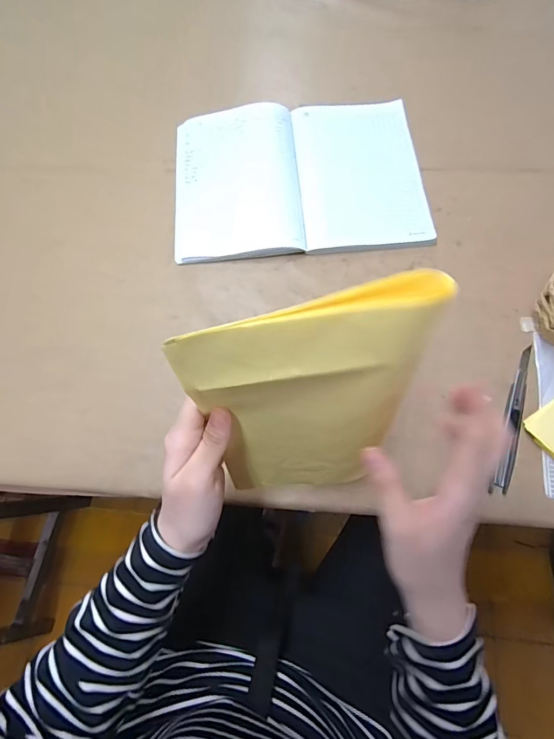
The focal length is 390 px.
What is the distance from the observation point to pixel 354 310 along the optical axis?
20.6 cm

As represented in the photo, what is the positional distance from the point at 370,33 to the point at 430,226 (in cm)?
46.0

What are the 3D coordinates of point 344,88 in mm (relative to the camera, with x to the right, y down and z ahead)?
(128, -534, 736)

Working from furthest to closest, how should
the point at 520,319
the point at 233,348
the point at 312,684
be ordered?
the point at 520,319 → the point at 312,684 → the point at 233,348

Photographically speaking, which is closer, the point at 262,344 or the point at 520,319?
the point at 262,344

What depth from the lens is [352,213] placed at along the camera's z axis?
0.523 metres

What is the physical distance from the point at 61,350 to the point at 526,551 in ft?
3.882

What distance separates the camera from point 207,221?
524mm

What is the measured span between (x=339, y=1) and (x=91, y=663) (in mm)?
979

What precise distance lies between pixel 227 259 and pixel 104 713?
463 millimetres

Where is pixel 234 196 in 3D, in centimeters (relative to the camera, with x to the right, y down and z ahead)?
(-5.9, -24.0, 53.7)

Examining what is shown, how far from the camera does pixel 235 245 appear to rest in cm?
51.2

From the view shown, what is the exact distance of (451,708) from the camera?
0.872 feet

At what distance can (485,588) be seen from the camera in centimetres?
103.6

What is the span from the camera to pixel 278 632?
43.6 cm

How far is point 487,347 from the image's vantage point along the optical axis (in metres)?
0.466

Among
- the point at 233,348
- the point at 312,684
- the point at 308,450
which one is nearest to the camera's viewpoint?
the point at 233,348

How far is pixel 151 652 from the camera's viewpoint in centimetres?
31.5

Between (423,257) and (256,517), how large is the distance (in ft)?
2.044

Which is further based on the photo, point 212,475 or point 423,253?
point 423,253

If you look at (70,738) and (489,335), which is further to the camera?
(489,335)

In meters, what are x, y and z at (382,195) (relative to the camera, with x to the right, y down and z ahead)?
(0.144, -0.237, 0.528)

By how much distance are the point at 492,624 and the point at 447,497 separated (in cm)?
107.5
